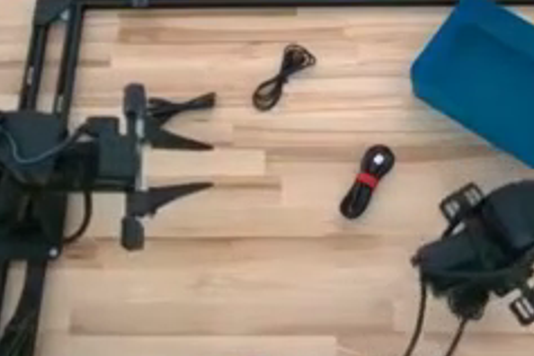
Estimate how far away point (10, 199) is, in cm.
90.9
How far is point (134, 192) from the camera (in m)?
0.773
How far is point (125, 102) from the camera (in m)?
0.786
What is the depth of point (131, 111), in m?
0.780
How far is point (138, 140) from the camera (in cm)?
80.1
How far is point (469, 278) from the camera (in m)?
0.776
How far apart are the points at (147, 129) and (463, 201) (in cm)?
39.6
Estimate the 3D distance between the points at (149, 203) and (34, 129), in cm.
14.3
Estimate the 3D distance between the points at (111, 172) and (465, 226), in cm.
37.4
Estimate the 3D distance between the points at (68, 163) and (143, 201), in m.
0.087
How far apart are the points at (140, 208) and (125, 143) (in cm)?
8.4
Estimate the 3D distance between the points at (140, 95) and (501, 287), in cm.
49.5
